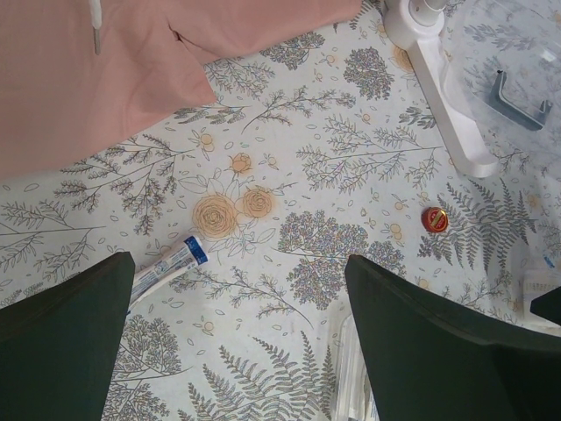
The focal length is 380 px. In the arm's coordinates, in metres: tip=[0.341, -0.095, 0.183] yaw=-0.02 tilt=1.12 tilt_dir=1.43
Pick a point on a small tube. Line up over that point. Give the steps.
Small tube: pixel (169, 267)
Where the gripper would land: (193, 285)
Offset right in the picture ~ -0.020 m
Offset up in the picture ~ 0.013 m
Picture right, in the arm's axes = (cos(yaw), sin(yaw)) = (cos(-0.02), sin(-0.02)) = (1.000, -0.020)
Picture up, in the arm's axes = (-sin(yaw), cos(yaw)) = (0.020, 1.000)
Move = offset right * picture right + offset up * picture up = -0.020 * (1.000, -0.020) + 0.013 * (0.020, 1.000) = (-0.020, 0.013) m
Target = tip + move = (0.341, -0.095) + (-0.020, 0.013) = (0.321, -0.082) m
Length of the move = sqrt((-0.020)**2 + 0.013**2) = 0.024 m
Lined up already (within 0.02 m)? 0.024 >= 0.02, so no
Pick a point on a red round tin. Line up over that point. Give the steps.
Red round tin: pixel (433, 220)
Where the gripper would land: (193, 285)
Offset right in the picture ~ 0.235 m
Offset up in the picture ~ 0.065 m
Picture right, in the arm's axes = (cos(yaw), sin(yaw)) = (cos(-0.02), sin(-0.02)) = (1.000, -0.020)
Picture up, in the arm's axes = (-sin(yaw), cos(yaw)) = (0.020, 1.000)
Move = offset right * picture right + offset up * picture up = 0.235 * (1.000, -0.020) + 0.065 * (0.020, 1.000) = (0.236, 0.060) m
Target = tip + move = (0.341, -0.095) + (0.236, 0.060) = (0.577, -0.035) m
Length of the move = sqrt(0.236**2 + 0.060**2) = 0.244 m
Lined up already (within 0.02 m)? 0.244 >= 0.02, so no
